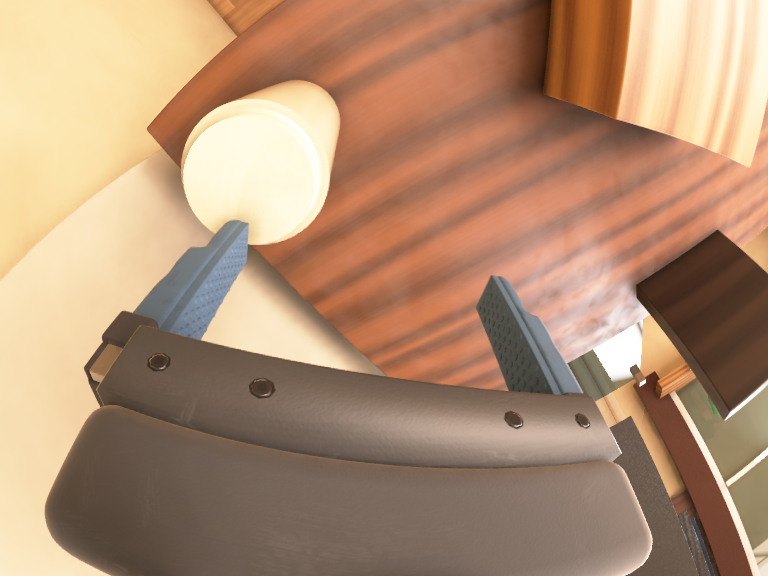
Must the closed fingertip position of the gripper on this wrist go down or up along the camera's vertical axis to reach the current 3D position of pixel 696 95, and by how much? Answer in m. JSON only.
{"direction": "up", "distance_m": 0.126}

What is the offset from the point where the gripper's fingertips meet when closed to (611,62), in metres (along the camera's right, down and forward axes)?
(0.147, -0.131, -0.004)

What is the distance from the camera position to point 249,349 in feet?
1.024

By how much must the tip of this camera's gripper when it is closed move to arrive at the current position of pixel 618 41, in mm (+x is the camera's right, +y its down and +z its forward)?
(148, -140, -17)

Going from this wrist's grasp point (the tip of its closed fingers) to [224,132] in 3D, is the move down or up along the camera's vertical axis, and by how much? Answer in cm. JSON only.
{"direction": "up", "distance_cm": 5.4}

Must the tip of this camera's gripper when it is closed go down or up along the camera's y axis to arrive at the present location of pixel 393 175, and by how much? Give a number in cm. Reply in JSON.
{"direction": "up", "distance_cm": 8.6}

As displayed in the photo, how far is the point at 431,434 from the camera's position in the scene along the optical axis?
5.8cm

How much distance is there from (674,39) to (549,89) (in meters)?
0.116

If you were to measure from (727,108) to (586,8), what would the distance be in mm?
139

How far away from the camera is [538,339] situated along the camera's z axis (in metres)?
0.117

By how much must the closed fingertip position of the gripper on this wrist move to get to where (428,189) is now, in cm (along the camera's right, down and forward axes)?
(4.5, -7.7, 13.8)

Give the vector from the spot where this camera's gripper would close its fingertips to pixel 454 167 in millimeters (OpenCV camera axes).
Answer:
(67, -94, 126)

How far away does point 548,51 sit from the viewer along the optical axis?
0.213m

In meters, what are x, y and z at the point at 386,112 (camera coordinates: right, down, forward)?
(0.002, -0.138, 0.246)

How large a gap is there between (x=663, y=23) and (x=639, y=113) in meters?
0.068

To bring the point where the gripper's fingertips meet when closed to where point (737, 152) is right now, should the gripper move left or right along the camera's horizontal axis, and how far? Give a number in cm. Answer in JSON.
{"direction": "right", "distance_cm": 31.1}

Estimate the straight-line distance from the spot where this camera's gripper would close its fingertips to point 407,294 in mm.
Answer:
211

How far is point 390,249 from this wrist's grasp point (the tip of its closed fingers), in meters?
0.175

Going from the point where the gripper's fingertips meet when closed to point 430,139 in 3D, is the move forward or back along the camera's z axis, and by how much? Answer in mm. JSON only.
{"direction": "forward", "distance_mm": 110}

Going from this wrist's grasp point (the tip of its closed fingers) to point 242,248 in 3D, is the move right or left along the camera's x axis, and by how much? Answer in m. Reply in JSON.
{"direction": "left", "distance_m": 0.053}
